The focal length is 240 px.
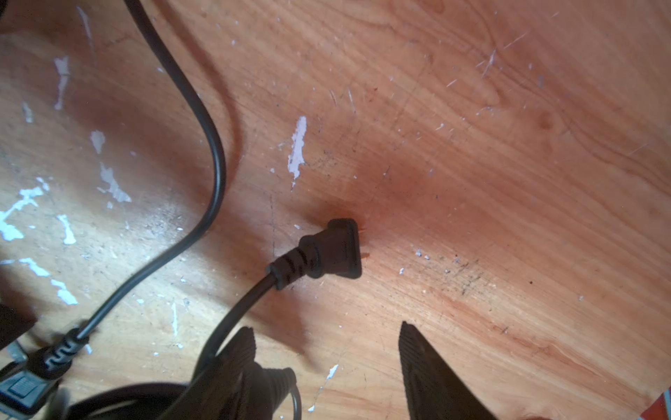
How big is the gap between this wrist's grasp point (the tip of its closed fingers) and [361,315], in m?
0.06

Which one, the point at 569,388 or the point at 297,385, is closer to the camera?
the point at 297,385

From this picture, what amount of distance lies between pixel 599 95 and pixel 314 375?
0.755 feet

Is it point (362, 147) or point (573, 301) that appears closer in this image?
point (362, 147)

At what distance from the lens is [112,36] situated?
3.89 inches

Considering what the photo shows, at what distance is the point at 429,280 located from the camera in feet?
0.49

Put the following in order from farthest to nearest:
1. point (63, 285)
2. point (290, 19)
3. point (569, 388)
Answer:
point (569, 388) > point (63, 285) > point (290, 19)

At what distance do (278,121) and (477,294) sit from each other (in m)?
0.16

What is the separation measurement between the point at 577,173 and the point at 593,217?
3.4 cm

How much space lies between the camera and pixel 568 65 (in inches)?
4.82

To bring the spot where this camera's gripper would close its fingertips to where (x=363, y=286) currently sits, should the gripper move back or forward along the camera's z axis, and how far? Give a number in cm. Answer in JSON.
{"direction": "forward", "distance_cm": 5.0}

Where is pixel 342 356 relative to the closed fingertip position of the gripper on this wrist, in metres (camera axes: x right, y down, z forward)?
(0.009, 0.045, 0.063)

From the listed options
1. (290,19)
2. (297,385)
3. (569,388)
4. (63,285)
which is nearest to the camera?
(290,19)

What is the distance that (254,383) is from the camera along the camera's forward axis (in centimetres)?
9.0

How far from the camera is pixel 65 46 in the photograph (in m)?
0.10

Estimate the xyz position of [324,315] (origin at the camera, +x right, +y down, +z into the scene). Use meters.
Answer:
(-0.002, 0.065, 0.148)

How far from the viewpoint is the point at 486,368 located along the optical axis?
0.18 metres

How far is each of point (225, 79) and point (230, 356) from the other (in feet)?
0.34

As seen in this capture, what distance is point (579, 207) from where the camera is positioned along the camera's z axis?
0.482 feet

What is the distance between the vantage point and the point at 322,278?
0.462 feet

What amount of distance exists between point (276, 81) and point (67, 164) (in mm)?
105

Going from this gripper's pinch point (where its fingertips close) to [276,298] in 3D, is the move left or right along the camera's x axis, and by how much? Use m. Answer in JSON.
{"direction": "left", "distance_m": 0.032}

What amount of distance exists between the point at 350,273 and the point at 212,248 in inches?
3.01

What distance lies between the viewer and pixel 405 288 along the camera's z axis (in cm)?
14.9

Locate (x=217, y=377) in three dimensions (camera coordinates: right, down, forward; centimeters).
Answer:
(-3.2, 4.6, 6.7)

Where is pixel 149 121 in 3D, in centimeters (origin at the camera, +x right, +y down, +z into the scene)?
(-8.3, -3.6, 10.9)
